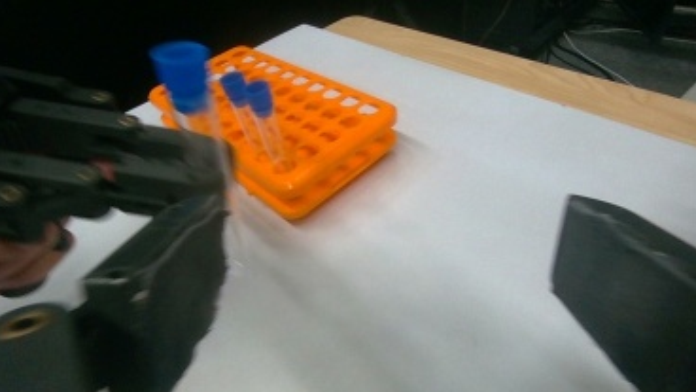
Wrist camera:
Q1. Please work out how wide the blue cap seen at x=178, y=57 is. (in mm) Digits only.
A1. 15

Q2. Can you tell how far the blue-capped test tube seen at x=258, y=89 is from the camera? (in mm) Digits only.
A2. 255

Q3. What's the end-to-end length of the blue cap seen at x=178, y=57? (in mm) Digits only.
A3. 22

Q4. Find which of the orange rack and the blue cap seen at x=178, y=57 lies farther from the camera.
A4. orange rack

